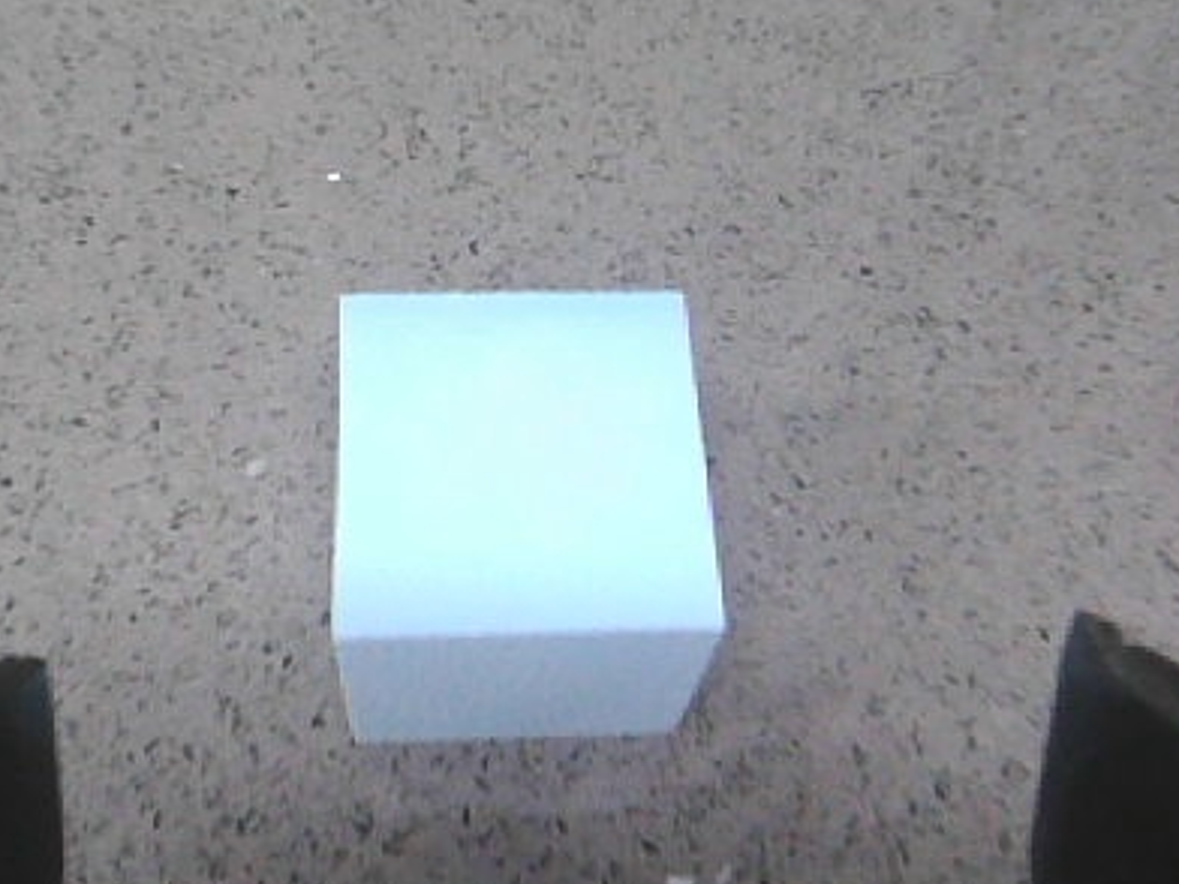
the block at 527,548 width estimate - 59 mm
